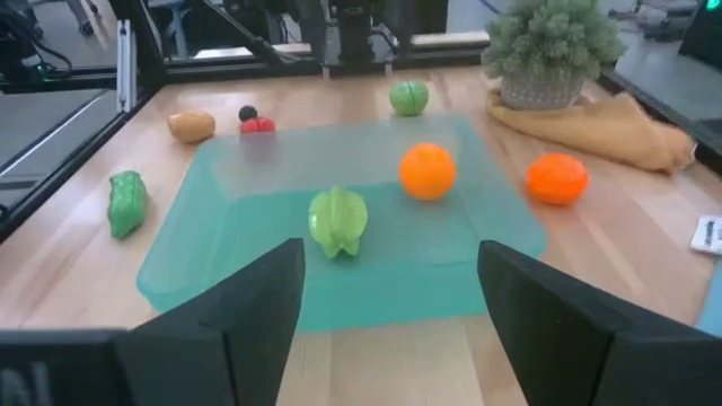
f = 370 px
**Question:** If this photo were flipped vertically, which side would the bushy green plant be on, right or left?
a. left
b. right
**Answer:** b.

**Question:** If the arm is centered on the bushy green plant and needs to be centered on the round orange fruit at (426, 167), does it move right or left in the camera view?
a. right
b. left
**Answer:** b.

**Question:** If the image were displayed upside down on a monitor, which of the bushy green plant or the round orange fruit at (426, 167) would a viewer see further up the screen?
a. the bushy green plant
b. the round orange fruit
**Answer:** b.

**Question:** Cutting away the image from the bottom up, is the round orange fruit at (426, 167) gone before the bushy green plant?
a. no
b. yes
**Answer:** b.

